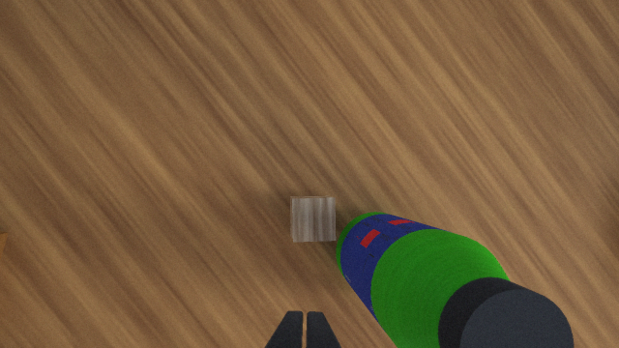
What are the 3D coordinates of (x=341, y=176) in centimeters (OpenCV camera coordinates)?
(1.9, 0.1, 23.6)

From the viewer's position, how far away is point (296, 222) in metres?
0.21

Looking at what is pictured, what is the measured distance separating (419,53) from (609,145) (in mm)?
131

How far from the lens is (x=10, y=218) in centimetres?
21.8

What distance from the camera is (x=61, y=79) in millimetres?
221

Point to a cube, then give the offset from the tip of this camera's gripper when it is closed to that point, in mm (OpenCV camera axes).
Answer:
(312,218), offset (3, -16, 102)

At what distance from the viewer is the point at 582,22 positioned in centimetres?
25.1

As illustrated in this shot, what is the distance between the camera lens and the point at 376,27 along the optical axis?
239 mm

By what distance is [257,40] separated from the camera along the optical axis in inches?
9.13

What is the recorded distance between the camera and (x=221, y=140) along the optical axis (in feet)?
0.75

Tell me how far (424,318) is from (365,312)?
120 millimetres

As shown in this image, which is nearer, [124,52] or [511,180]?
[124,52]

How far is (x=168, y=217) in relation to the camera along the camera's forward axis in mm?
226

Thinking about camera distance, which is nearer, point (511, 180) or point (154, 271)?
point (154, 271)

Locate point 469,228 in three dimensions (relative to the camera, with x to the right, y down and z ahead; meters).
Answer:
(0.094, 0.032, 0.243)

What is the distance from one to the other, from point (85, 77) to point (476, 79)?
22.1 cm

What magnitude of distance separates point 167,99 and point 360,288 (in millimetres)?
144

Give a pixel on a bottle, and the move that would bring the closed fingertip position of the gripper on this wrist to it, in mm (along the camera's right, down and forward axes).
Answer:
(442, 289), offset (40, -5, 11)
